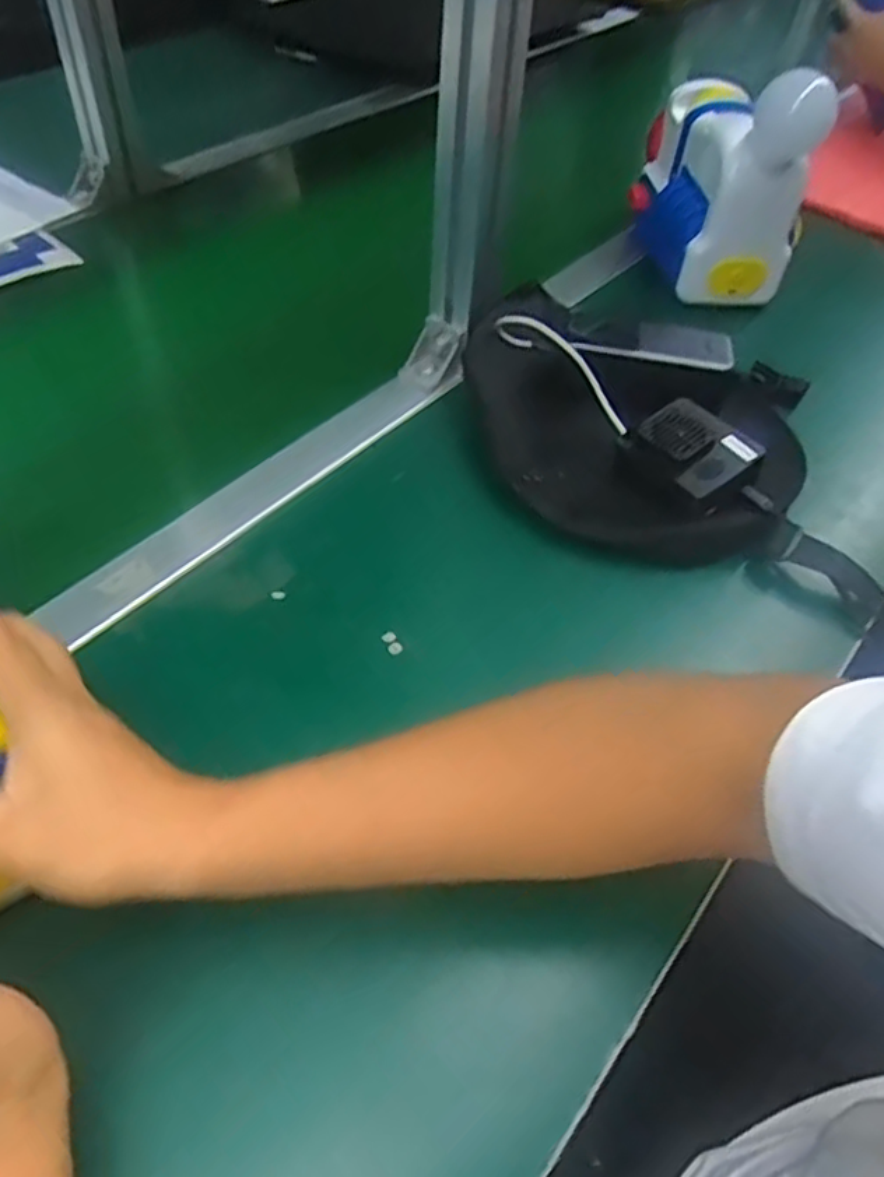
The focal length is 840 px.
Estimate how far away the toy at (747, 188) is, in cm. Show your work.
Endpoints: (792, 69), (713, 306)
True size ≈ 22.9 cm
Size in pixels = √((792 − 713)² + (306 − 69)²) = 250 px
Distance = focal length × true size / size in pixels = 840 × 22.9 / 250 = 76.9 cm
